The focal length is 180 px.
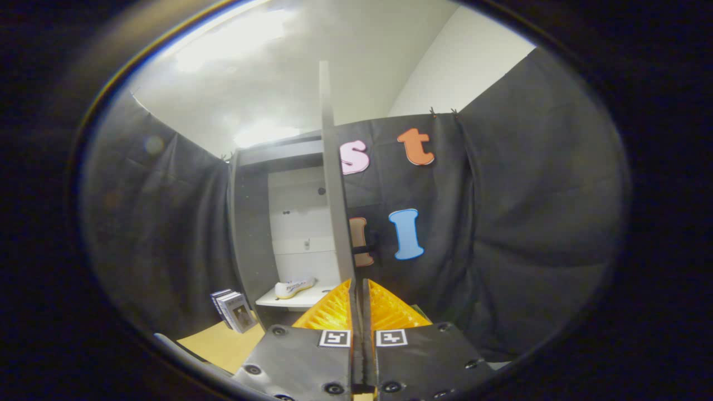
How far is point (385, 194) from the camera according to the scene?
3.263 feet

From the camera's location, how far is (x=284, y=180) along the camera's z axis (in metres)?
0.84

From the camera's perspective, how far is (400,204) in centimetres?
97.2

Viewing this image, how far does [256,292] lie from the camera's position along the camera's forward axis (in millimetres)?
511

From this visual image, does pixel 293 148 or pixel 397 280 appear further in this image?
pixel 397 280

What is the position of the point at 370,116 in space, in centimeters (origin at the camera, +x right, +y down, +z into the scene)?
(15.6, -169.2, 259.7)

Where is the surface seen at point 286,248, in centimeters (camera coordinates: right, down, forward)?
(-34.6, 21.7, 77.6)

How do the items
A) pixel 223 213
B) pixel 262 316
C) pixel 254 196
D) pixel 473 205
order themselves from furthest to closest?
pixel 223 213 > pixel 473 205 > pixel 254 196 > pixel 262 316

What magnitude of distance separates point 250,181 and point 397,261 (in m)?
0.86

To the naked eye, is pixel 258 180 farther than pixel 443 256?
No

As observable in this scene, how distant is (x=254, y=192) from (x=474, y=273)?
118.3 centimetres

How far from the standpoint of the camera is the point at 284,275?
0.75 meters

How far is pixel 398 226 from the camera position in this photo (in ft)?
3.17

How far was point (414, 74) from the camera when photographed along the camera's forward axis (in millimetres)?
1388

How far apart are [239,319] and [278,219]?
0.67 meters

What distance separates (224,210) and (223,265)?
1.475 ft

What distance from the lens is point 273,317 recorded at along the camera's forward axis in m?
0.57

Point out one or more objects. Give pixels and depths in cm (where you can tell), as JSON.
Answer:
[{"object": "single light-coloured shoe", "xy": [294, 287], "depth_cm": 57.9}, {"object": "open door", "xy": [333, 184]}, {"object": "cabinet", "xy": [250, 223], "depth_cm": 60.4}]
